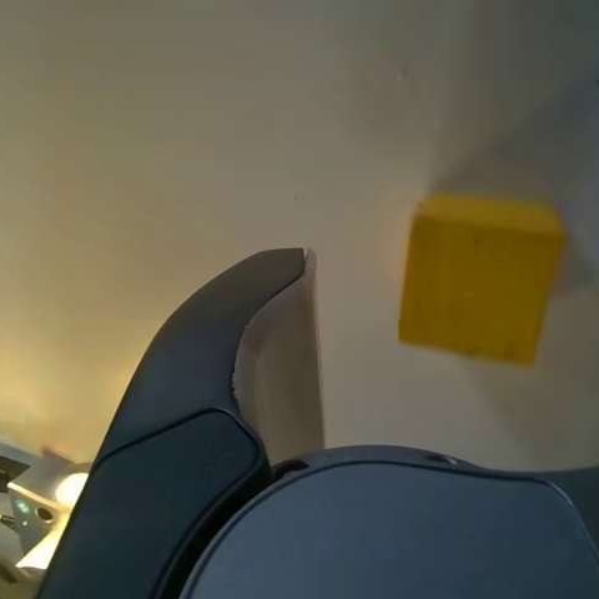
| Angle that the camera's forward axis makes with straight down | 31° |
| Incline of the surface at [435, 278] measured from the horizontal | 1° |
